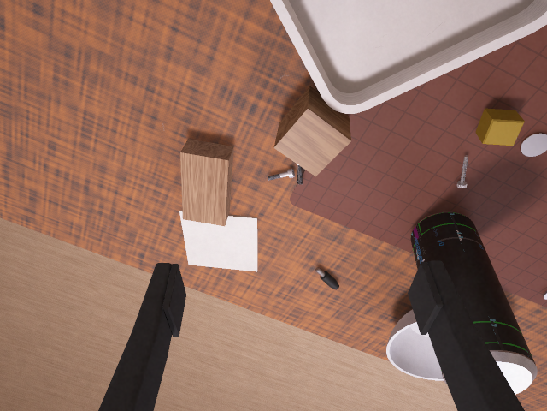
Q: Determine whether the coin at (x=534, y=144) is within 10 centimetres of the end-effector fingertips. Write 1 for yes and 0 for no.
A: 0
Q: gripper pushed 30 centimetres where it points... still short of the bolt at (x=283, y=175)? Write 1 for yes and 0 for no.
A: 0
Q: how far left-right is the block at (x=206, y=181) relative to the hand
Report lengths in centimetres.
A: left by 6.0
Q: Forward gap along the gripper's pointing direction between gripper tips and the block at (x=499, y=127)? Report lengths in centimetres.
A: 14.2
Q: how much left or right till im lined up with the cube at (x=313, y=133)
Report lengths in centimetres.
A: right by 2.0
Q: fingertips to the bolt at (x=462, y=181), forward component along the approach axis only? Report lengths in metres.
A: 0.152
